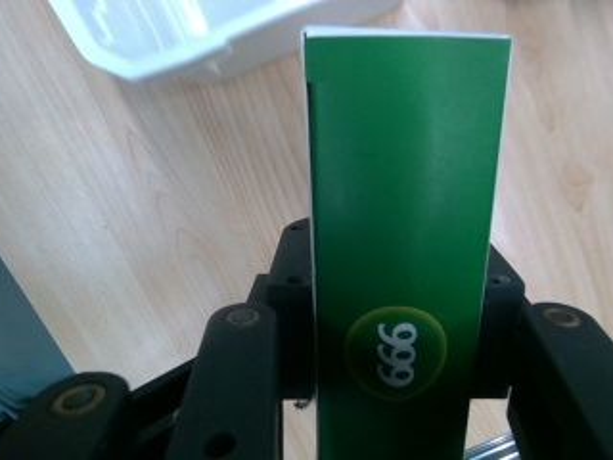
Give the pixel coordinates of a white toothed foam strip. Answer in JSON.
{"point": null}

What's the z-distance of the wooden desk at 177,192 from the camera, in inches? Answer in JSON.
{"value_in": 12.1}

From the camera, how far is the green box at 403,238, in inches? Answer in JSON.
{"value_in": 2.7}

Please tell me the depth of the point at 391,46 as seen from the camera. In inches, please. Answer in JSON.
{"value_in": 2.3}

